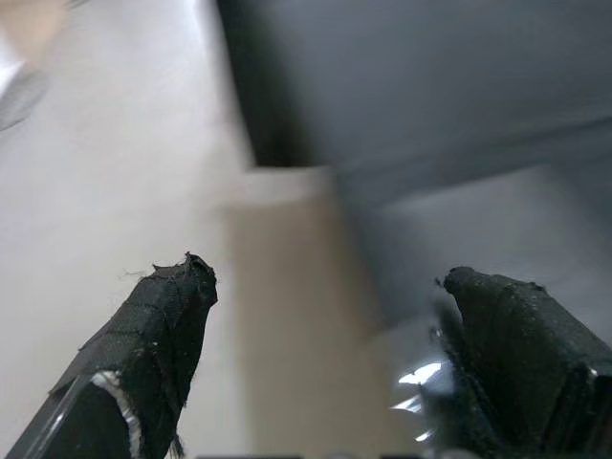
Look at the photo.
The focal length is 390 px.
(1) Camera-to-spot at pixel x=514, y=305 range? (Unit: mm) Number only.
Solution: 77
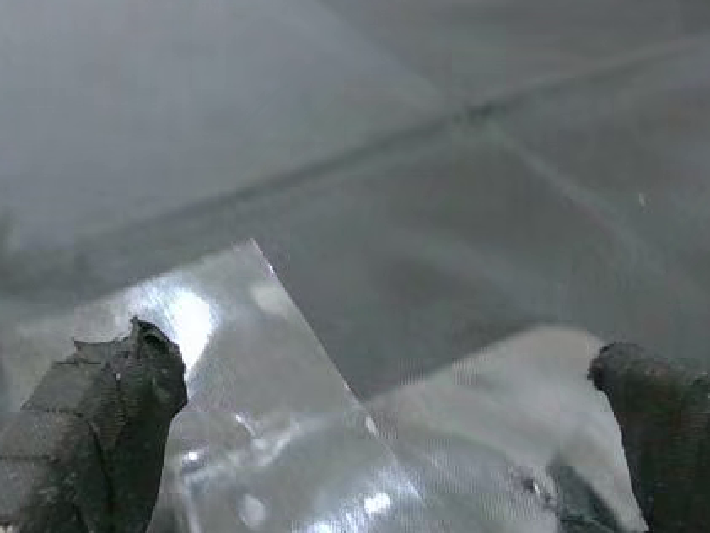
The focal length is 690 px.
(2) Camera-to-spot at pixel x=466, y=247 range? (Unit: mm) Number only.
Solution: 162
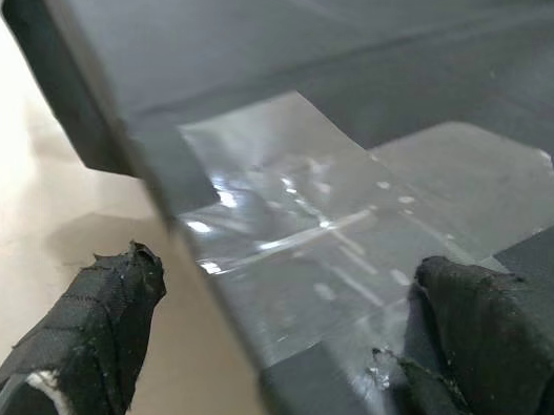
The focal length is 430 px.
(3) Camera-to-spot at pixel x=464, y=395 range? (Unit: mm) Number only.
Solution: 85
